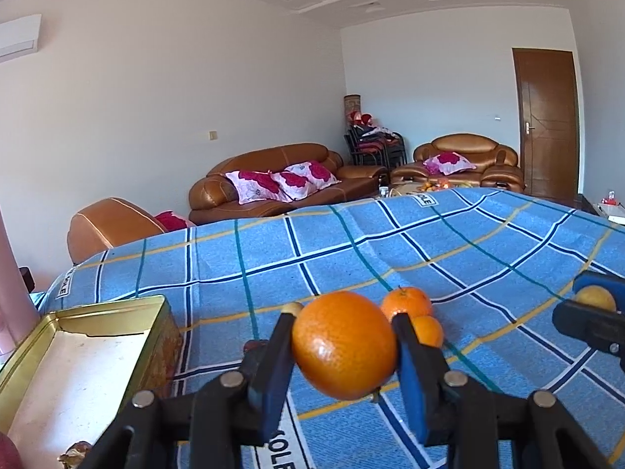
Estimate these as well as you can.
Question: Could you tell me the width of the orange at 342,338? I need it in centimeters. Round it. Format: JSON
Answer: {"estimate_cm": 3}

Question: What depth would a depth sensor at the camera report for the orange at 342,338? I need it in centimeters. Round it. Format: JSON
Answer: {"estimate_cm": 9}

